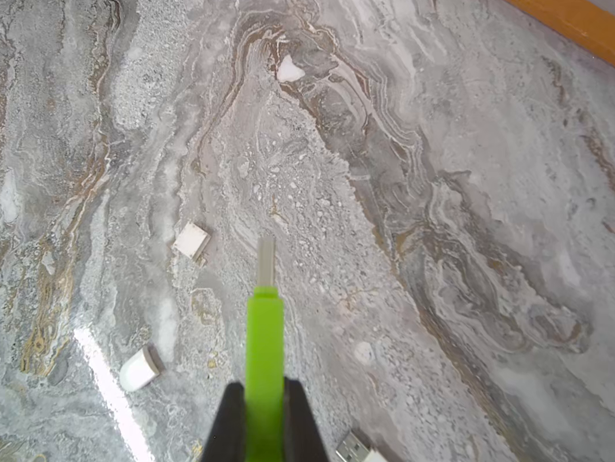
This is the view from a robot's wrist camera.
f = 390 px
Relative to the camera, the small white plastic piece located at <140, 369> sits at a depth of 8.6 inches.
